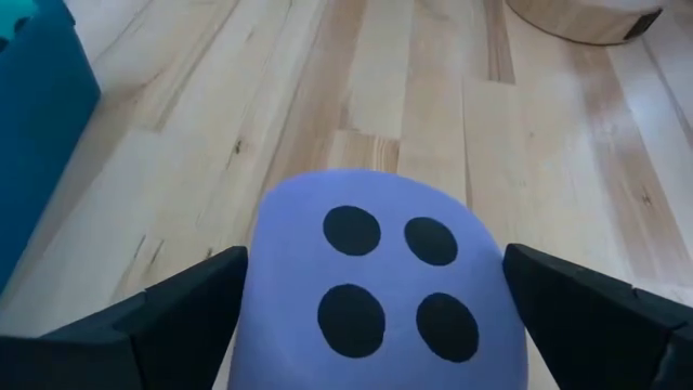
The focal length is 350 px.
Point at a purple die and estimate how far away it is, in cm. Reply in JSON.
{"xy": [379, 308], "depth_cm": 9.1}
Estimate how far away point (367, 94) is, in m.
0.26
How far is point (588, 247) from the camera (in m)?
0.20
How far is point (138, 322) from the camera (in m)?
0.06
